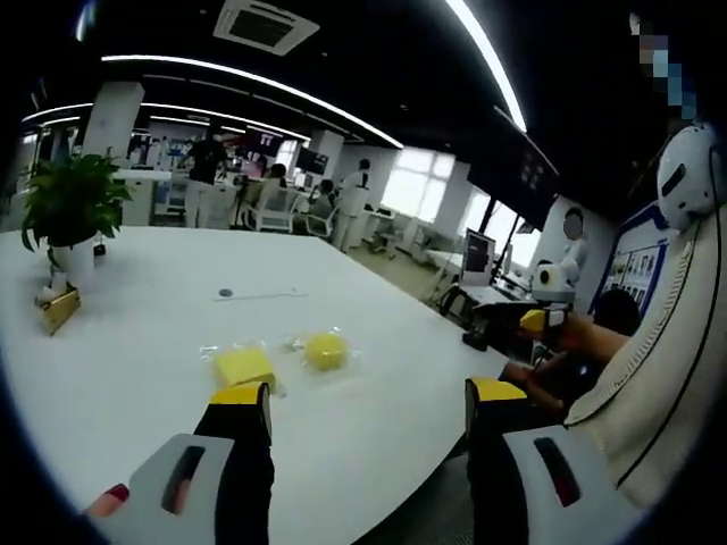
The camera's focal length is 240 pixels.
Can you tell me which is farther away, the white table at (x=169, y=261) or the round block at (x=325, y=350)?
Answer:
white table
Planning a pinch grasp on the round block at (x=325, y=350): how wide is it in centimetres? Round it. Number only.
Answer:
9
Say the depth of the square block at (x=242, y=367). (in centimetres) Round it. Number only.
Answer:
32
